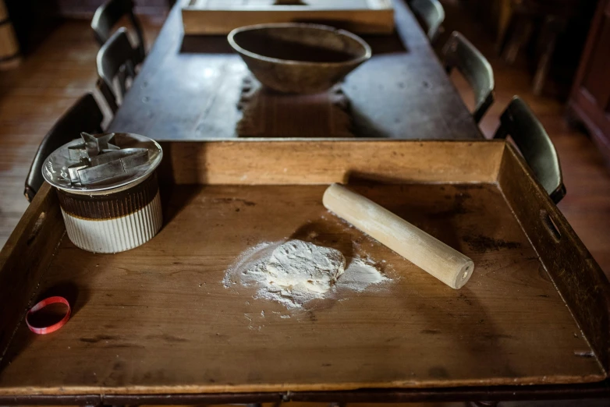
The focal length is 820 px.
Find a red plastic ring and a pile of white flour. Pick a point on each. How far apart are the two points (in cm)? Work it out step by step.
Red plastic ring: at (43, 306), depth ≈ 123.4 cm
Pile of white flour: at (299, 273), depth ≈ 129.6 cm
Gap across the image ≈ 39.0 cm
Depth gap = 129.6 - 123.4 = 6.2 cm
Total distance = √(gap across the image² + depth gap²) = √(39.0² + 6.2²) = 39.5 cm
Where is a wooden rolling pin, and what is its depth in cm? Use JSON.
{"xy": [400, 235], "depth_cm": 135.1}
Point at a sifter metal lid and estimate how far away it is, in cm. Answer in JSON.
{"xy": [101, 162], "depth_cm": 130.3}
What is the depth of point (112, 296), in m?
1.260
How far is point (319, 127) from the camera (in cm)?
174.0
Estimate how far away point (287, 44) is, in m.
1.987
